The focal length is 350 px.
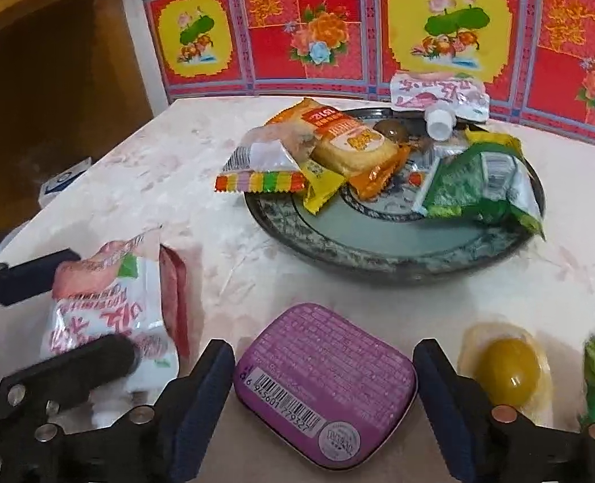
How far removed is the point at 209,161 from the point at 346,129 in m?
0.12

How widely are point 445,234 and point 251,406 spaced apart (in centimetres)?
12.3

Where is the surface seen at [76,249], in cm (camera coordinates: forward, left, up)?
(21.2, 15.7, -0.4)

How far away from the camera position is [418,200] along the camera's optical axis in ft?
0.52

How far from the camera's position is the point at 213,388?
9.7 centimetres

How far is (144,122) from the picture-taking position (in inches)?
19.04

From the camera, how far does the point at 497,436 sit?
63 mm

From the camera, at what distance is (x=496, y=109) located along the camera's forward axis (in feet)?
0.92

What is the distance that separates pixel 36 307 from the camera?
0.17 metres

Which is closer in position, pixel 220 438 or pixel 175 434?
pixel 175 434

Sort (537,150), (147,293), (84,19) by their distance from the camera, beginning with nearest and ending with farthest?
(147,293)
(537,150)
(84,19)

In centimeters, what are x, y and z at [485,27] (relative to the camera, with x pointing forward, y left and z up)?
(23.4, -16.1, 19.3)

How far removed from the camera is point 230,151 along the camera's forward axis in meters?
0.27

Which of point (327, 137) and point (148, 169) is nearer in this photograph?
point (327, 137)

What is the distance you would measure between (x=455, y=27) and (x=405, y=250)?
233 mm

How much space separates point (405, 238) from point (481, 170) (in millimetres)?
52

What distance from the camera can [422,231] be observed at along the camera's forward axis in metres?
0.17

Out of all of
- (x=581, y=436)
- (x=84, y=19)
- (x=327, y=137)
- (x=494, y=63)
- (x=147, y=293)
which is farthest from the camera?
(x=84, y=19)

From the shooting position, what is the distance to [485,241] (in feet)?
0.50

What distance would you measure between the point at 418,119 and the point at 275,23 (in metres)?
0.21

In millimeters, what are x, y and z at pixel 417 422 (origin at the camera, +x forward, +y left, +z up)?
(108, -42, -65)

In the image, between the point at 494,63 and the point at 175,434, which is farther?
the point at 494,63

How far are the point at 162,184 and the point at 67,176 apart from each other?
43.1 centimetres
